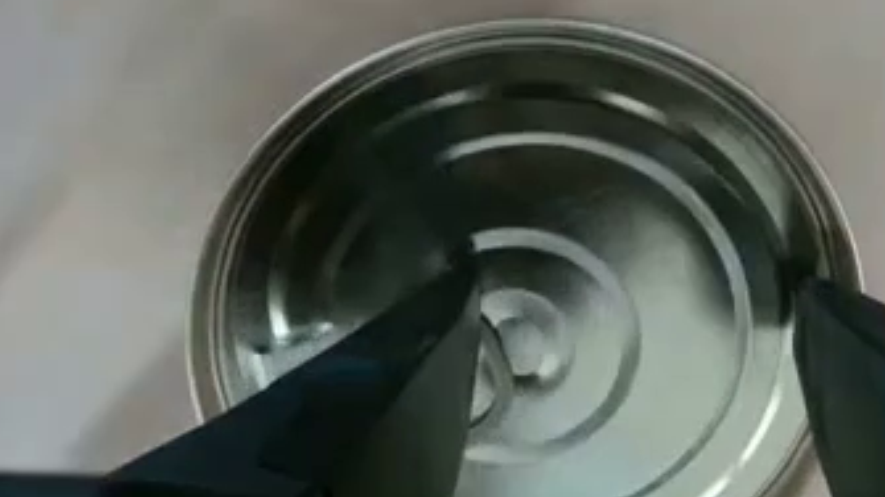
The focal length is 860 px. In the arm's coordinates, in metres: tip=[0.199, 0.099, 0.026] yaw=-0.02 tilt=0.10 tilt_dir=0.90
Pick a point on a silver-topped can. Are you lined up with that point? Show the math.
Silver-topped can: pixel (524, 307)
Spot straight below the gripper: (619, 280)
Gap right in the image ≈ -0.013 m
Gap up in the image ≈ -0.003 m
Image right, in the arm's axes = (cos(yaw), sin(yaw)) = (cos(-0.02), sin(-0.02)) = (1.000, -0.020)
Image up, in the arm's axes = (-sin(yaw), cos(yaw)) = (0.020, 1.000)
Move = gap right × image right + gap up × image up = -0.013 × (1.000, -0.020) + (-0.003) × (0.020, 1.000) = (-0.013, -0.003) m
New position = tip + move = (0.199, 0.099) + (-0.013, -0.003) = (0.186, 0.096) m
Distance to move = √((-0.013)² + (-0.003)²) = 0.013 m
Lined up (within 0.02 m)? 0.013 < 0.02, so yes
